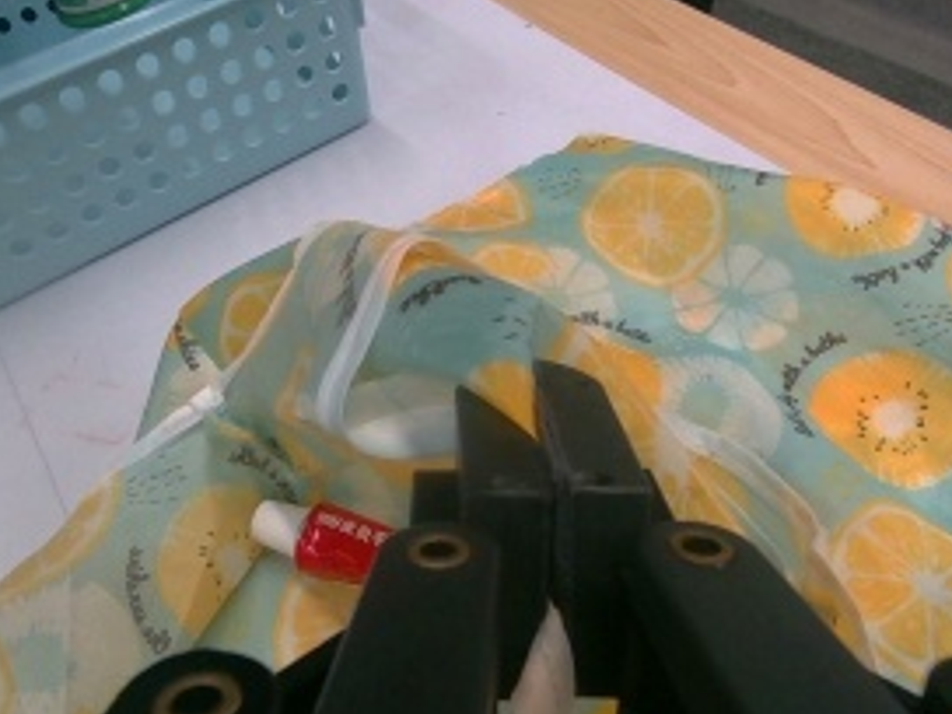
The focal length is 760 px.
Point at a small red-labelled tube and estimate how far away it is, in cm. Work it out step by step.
Location: (327, 537)
Opposite edges: (303, 567), (329, 506)
Size in pixels = √((329 − 303)² + (567 − 506)²) = 66 px
Actual size ≈ 1.8 cm
Depth = focal length × actual size / size in pixels = 760 × 1.8 / 66 = 20.7 cm
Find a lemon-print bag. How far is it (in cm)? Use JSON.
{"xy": [915, 411], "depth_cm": 23.4}
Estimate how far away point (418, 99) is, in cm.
37.1
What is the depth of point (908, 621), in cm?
20.2
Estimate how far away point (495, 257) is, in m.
0.273
